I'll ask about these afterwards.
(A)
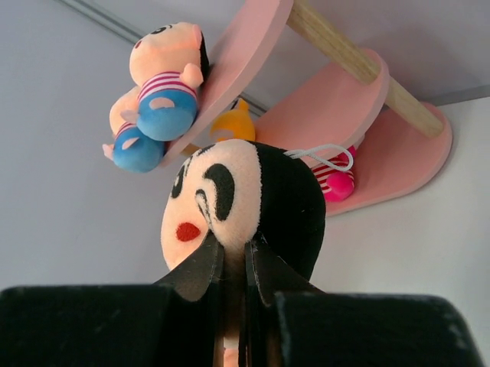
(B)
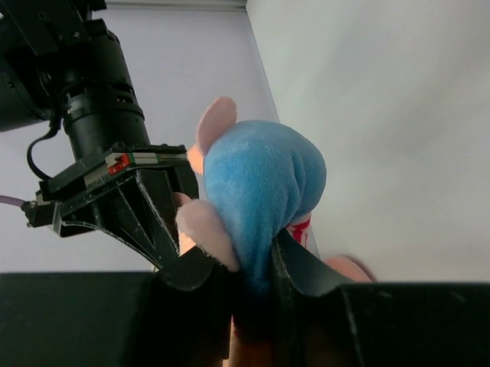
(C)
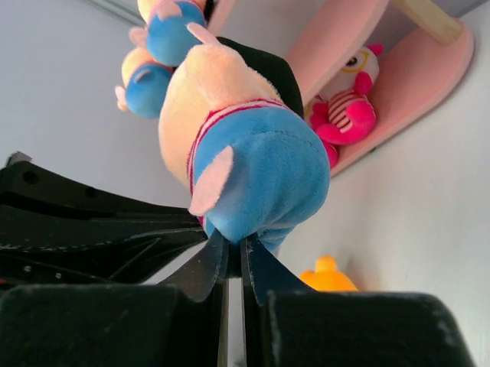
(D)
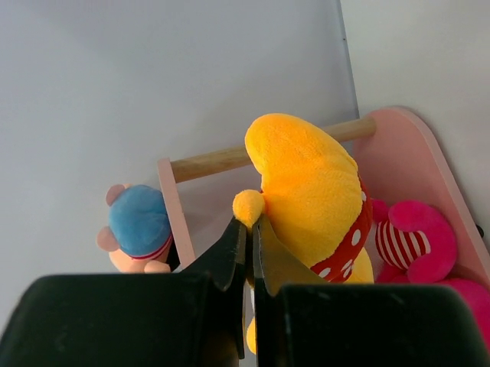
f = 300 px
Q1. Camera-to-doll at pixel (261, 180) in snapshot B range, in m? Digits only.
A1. 0.102

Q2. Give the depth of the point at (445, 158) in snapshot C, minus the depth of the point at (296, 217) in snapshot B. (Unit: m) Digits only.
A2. 0.289

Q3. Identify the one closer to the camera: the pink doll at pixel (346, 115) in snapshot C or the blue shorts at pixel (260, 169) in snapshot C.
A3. blue shorts

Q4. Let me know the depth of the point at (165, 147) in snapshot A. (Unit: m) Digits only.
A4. 0.483

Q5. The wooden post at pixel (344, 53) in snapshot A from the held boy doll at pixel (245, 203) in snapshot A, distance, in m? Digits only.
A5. 0.318

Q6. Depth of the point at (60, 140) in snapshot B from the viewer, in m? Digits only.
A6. 0.606

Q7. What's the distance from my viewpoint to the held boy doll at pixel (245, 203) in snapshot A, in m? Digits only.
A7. 0.116

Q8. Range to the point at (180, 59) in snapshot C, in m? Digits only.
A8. 0.409

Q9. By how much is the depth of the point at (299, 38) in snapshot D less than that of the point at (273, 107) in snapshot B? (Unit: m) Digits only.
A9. 0.230

